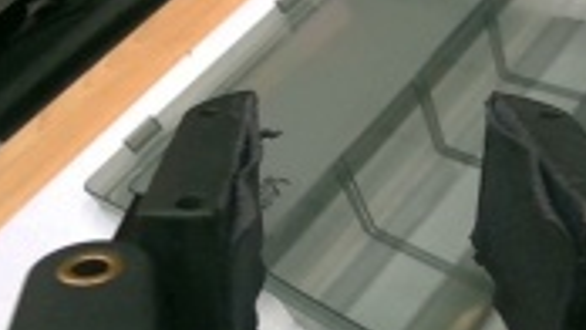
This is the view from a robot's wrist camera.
What is the direct line distance between the box at 584,55 and the spot at pixel 574,25? Tell me briefly. roughly 2.2 cm
The box at 584,55 is how far from the camera? Tell me briefly. 31.3 cm or so.
Report the depth difference of the spot at pixel 102,85 with respect to the spot at pixel 483,311. Answer in a sentence. That's about 23.8 cm.
By how much does the camera's distance to the spot at pixel 11,102 exceed its distance to the spot at pixel 399,45? Answer in a sentence. That's about 148.6 cm.
So how far away from us is the spot at pixel 574,25 in this picture? Tell me briefly. Maybe 32.8 cm.
quick check: the spot at pixel 200,260 or the spot at pixel 271,133 closer to cam? Answer in a sentence. The spot at pixel 200,260 sits closer.
What is the distance between the spot at pixel 271,133 and the spot at pixel 11,102, measured point to point? Tell me briefly. Best guess: 165.8 cm.
